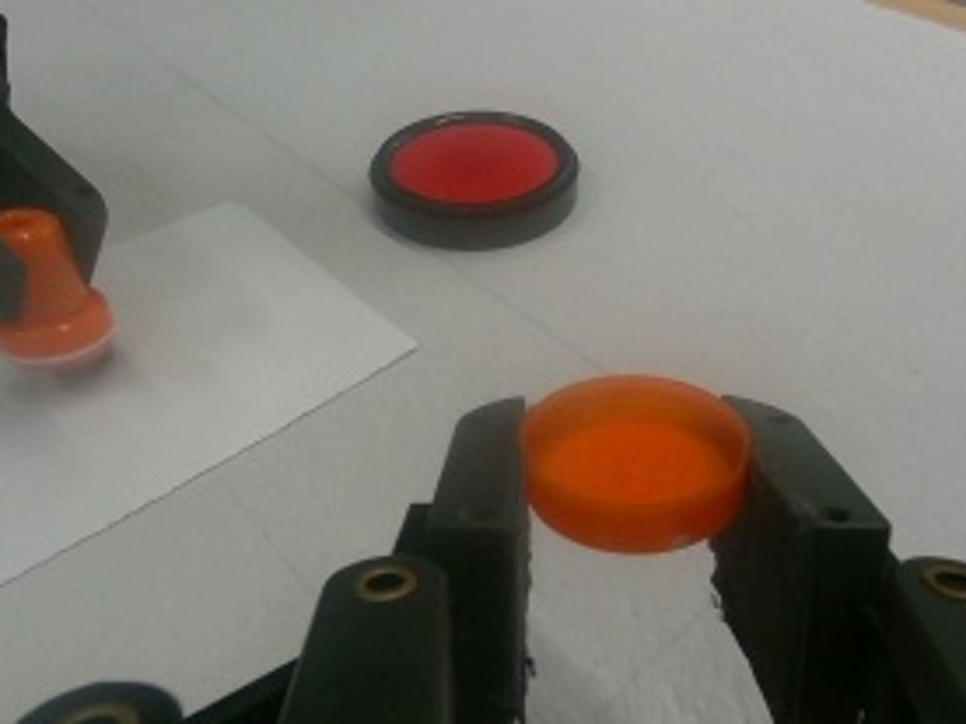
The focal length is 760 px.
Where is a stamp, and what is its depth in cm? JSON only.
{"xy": [47, 288], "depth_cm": 17.4}
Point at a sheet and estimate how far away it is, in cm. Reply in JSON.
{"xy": [201, 351], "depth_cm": 20.6}
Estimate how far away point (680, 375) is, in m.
0.200
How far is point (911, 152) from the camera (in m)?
0.282
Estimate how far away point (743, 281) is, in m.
0.228
